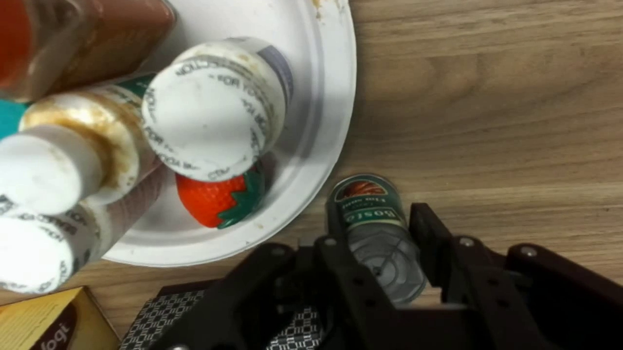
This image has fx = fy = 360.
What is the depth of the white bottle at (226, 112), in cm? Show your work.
Physical size: about 3.9 cm
Edge pixels: (176, 59), (264, 152)
Size in pixels = sqrt((264 - 176)^2 + (152 - 59)^2) = 128 px
Depth = focal length * physical size / size in pixels = 360 * 3.9 / 128 = 11.0 cm
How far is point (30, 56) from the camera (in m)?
0.098
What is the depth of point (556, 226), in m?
0.221
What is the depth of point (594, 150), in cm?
20.1
